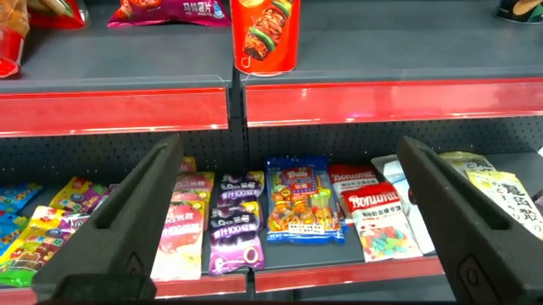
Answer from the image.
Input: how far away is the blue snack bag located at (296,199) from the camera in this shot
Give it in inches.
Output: Roughly 24.8 in.
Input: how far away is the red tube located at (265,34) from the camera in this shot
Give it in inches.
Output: Roughly 9.6 in.
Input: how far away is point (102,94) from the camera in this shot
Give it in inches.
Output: Roughly 10.0 in.
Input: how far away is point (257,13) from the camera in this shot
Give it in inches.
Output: Roughly 9.3 in.
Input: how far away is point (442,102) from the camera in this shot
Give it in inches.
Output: Roughly 11.0 in.
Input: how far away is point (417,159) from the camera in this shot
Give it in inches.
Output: Roughly 4.3 in.
